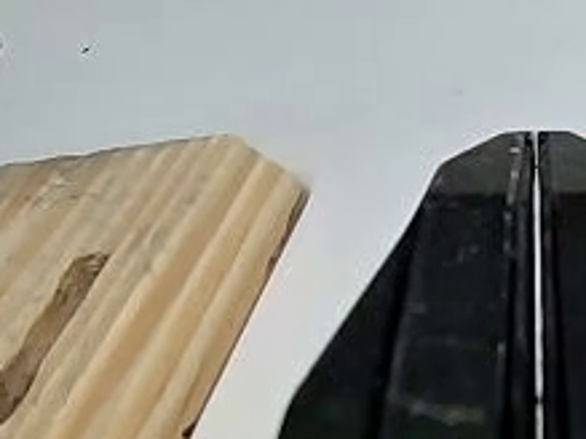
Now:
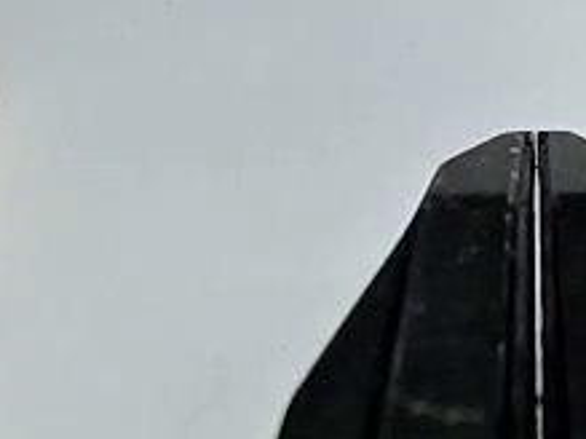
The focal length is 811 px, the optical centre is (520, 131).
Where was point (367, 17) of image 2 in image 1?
out of view
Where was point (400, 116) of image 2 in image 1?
out of view
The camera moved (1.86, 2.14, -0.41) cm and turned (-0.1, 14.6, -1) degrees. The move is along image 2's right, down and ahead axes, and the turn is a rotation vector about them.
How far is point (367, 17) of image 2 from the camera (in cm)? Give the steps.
Match in image 1: out of view, so can't triangulate
Depth by eye ≈ 18.4 cm
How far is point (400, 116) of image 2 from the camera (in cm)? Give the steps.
Match in image 1: out of view, so can't triangulate
Depth by eye ≈ 16.0 cm
